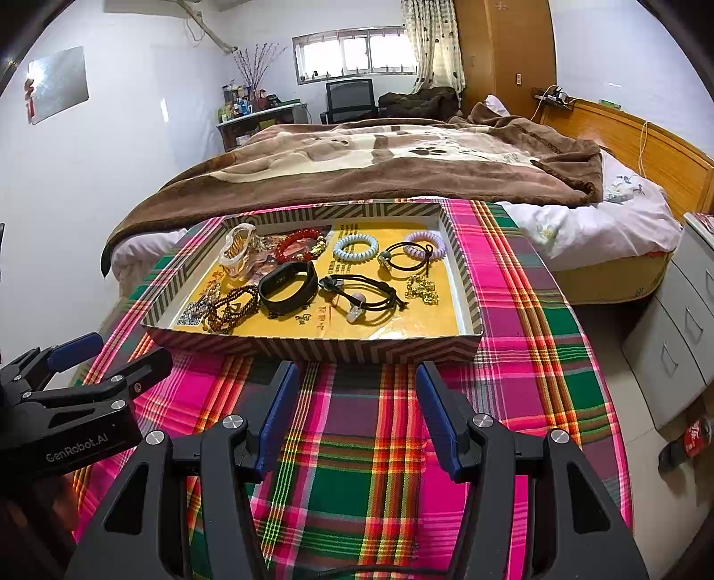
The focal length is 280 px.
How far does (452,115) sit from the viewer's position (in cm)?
185.4

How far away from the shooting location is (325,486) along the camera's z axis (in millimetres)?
145

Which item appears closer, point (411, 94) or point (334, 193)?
point (334, 193)

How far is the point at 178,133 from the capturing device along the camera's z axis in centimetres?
141.2

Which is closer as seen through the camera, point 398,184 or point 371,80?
point 398,184

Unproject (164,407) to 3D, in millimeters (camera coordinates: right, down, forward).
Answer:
(-173, 98, 191)

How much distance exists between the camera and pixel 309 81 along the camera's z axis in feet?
6.491

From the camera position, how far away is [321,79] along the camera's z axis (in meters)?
1.976

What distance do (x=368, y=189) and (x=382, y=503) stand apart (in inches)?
23.27

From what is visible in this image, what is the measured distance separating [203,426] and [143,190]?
5.701 feet

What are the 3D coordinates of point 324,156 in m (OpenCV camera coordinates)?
(-0.108, -0.497, 0.861)

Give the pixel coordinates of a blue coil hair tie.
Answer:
(355,248)

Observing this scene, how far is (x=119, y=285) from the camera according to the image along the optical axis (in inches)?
22.80

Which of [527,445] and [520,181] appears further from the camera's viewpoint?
[520,181]

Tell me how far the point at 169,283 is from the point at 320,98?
8.531 ft

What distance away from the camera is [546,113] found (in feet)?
4.029

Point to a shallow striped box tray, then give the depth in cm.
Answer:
(312,348), 20.2 cm

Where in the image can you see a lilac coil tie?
(425, 246)

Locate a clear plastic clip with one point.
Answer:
(241,252)

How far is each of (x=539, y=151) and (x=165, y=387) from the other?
1.478 meters

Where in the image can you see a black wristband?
[285,286]

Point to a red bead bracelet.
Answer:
(296,244)

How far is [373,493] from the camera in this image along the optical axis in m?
0.140
